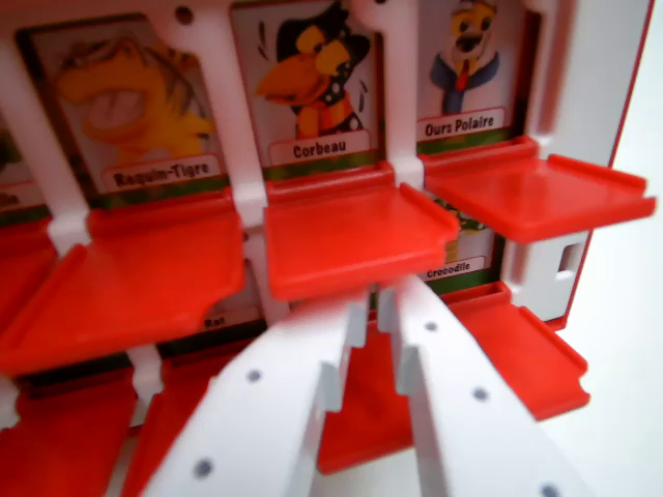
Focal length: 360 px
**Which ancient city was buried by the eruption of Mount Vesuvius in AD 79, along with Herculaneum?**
Pompeii

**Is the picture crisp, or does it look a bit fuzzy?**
A bit blurry

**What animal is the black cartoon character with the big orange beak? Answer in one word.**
Crow

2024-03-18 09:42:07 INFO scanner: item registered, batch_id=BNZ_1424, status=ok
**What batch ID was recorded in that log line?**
BNZ_1424

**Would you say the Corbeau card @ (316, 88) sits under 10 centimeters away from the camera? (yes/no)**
yes

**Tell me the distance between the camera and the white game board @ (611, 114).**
7.4 centimeters

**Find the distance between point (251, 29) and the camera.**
6.1 centimeters

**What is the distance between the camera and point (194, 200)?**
6.8 centimeters

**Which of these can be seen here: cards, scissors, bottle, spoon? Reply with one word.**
Cards

